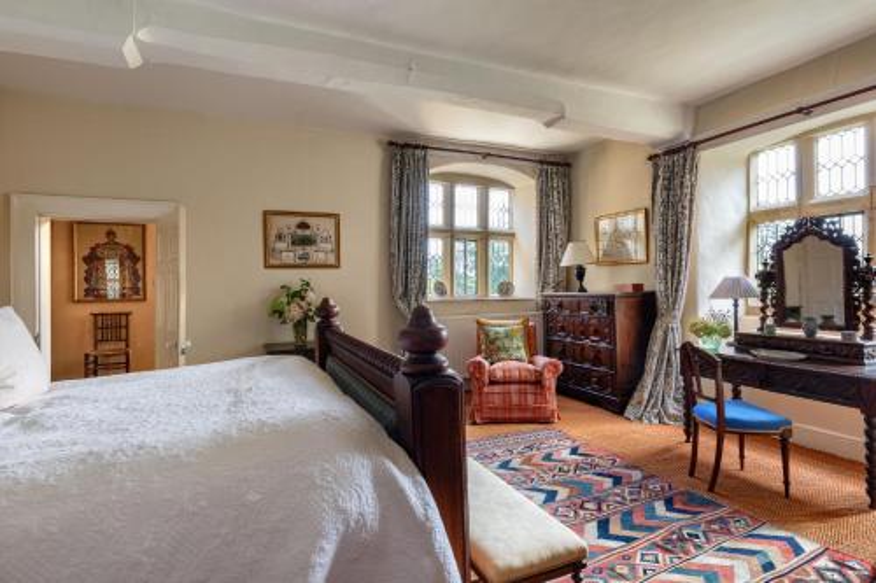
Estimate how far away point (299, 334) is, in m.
4.22
